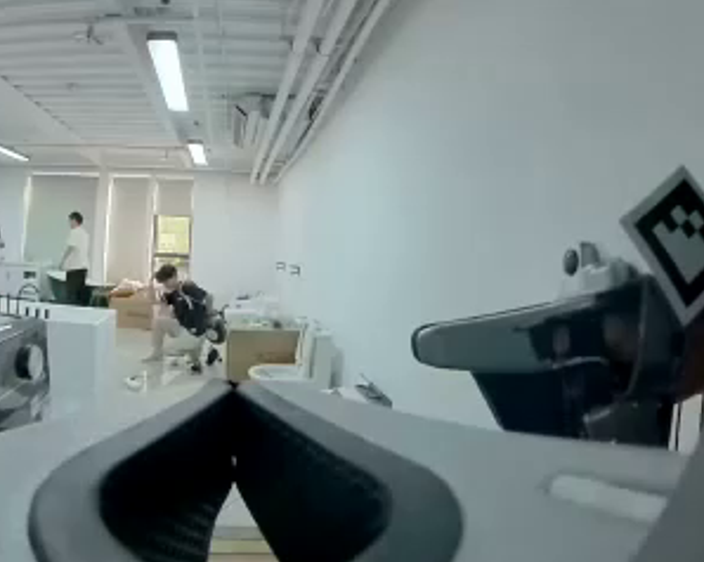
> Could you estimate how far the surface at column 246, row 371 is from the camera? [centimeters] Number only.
283.3
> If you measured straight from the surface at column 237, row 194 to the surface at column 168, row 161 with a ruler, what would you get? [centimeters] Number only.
112.3
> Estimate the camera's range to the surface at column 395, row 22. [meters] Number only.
1.814
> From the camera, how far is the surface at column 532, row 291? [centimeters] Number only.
111.8
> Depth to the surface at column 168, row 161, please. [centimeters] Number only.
435.9
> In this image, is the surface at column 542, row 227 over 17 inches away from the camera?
Yes
